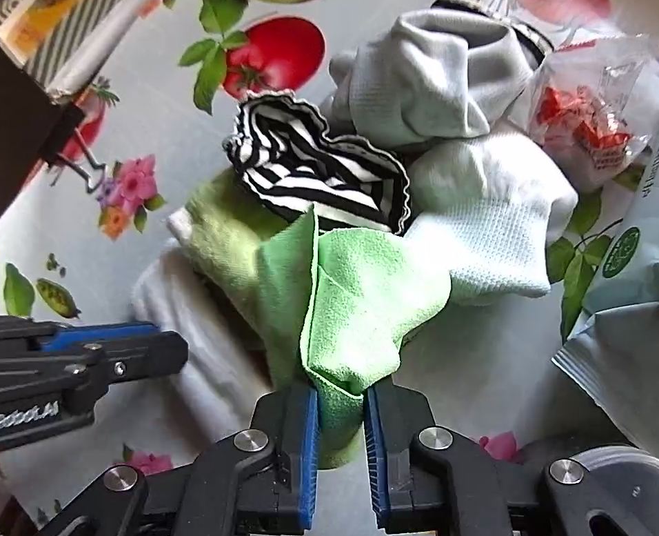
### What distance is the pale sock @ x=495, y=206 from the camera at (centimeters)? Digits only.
14.9

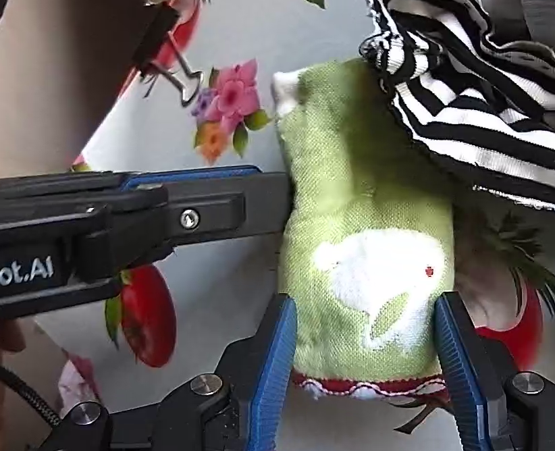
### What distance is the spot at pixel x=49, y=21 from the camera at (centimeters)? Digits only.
77.1

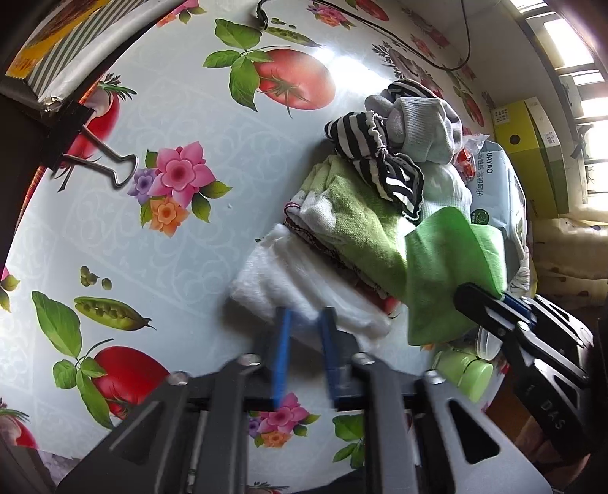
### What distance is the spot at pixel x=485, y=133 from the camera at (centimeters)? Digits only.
27.4

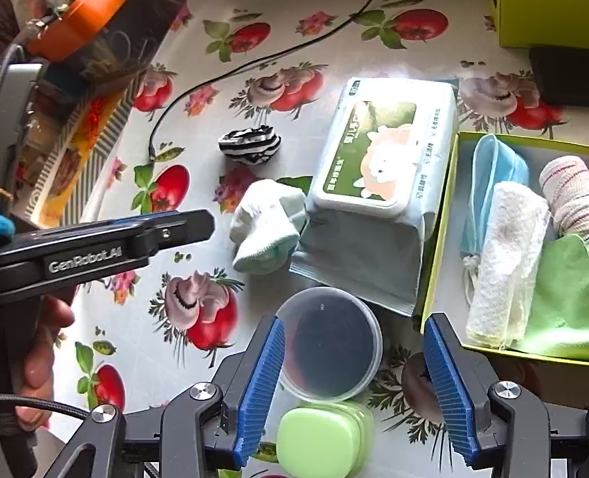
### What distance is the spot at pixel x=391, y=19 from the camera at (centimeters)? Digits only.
35.1

